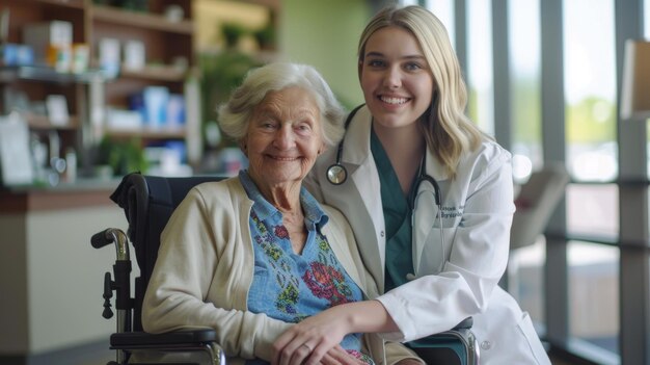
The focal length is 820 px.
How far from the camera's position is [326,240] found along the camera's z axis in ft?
6.95

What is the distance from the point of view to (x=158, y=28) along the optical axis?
22.1ft

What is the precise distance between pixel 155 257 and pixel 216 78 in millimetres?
5092

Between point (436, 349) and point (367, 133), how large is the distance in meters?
0.62

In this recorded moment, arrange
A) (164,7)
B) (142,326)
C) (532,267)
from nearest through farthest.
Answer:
(142,326) → (532,267) → (164,7)

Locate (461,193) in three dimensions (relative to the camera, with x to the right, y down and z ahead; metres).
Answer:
(0.35, 0.03, 2.12)

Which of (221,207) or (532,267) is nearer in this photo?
(221,207)

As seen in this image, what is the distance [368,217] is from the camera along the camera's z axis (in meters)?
2.18

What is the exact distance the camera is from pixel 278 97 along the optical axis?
6.70 ft

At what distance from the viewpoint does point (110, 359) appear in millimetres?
4609

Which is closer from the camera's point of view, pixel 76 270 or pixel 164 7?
pixel 76 270

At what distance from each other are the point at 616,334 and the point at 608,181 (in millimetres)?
884

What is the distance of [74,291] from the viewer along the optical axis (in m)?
4.44

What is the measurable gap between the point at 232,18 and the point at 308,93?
19.1 feet

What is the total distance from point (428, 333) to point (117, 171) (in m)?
4.31

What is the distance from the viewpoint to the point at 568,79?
16.4 ft

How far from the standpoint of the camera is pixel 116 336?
5.82ft

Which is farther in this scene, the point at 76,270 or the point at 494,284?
the point at 76,270

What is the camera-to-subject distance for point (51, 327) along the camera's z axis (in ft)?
14.1

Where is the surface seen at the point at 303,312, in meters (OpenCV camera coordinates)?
(-0.05, 0.31, 1.96)

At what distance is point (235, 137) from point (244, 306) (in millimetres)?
480

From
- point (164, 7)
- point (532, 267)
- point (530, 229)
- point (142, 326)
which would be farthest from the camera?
point (164, 7)

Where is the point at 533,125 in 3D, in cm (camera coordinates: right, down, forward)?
(138, -38, 544)
